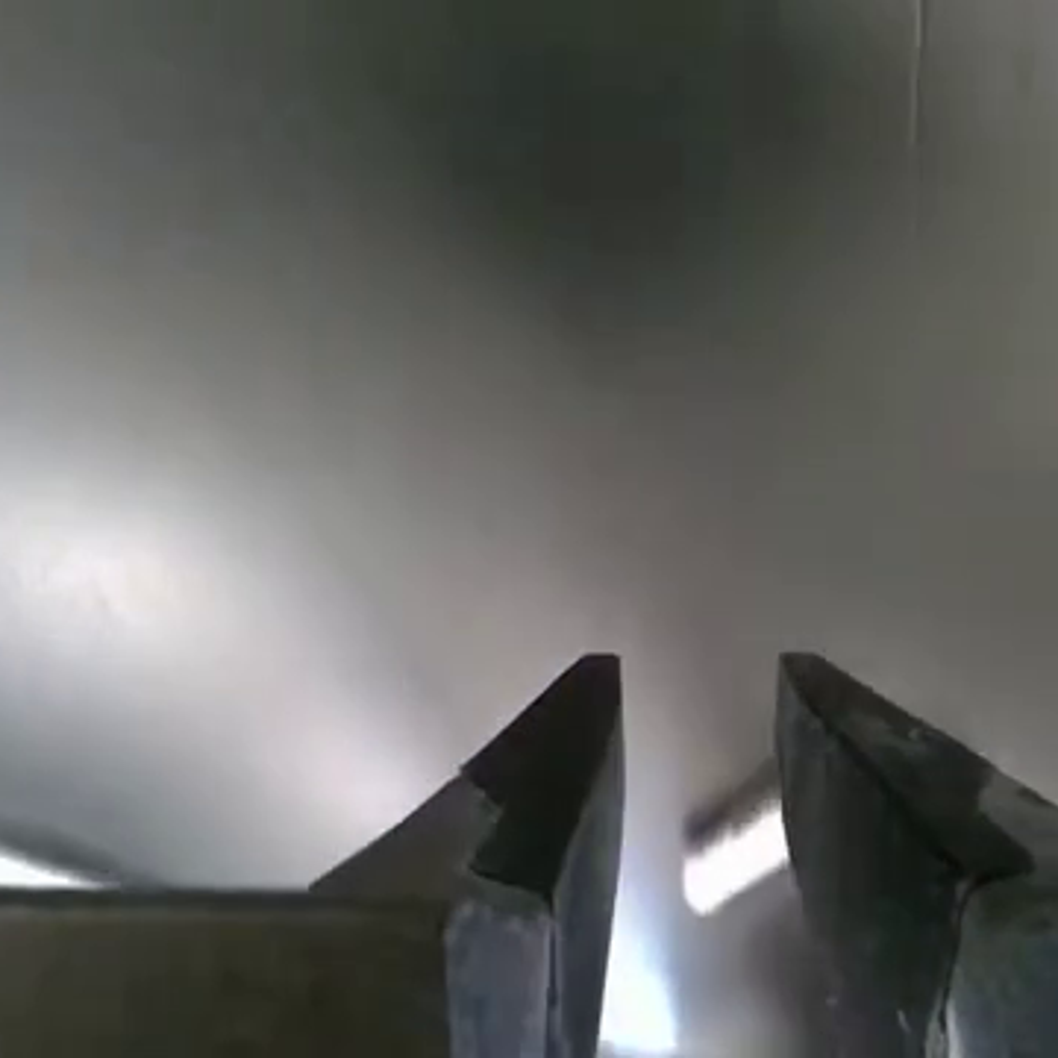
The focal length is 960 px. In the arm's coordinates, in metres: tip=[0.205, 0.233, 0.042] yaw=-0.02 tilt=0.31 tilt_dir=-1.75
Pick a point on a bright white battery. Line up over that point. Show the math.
Bright white battery: at (730, 862)
Spot straight below the gripper: (683, 479)
Offset right in the image: about 0.015 m
Offset up in the image: about -0.099 m
Image right, in the arm's axes = (cos(yaw), sin(yaw)) = (cos(-0.02), sin(-0.02)) = (1.000, -0.020)
Image up, in the arm's axes = (-sin(yaw), cos(yaw)) = (0.020, 1.000)
Move = offset right * image right + offset up * image up = 0.015 * (1.000, -0.020) + (-0.099) * (0.020, 1.000) = (0.013, -0.099) m
New position = tip + move = (0.205, 0.233) + (0.013, -0.099) = (0.218, 0.134) m
Distance to move = sqrt(0.013^2 + (-0.099)^2) = 0.100 m
Lined up already (within 0.02 m)? 0.100 >= 0.02, so no
